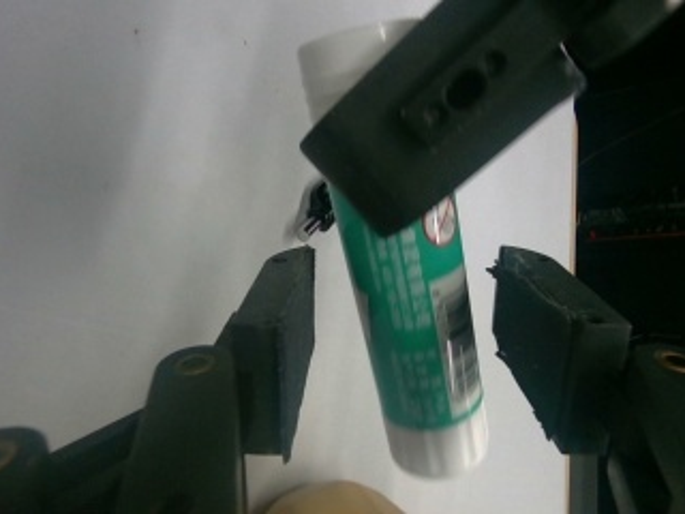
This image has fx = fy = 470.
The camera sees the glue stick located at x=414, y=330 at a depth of 9.3 cm.
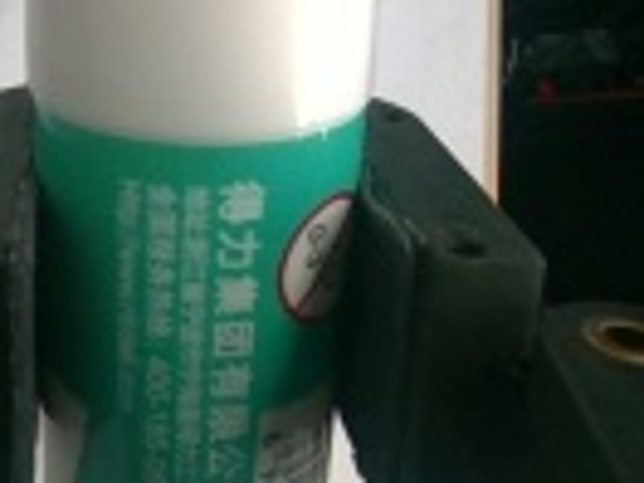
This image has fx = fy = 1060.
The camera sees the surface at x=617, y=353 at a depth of 7.8 cm.
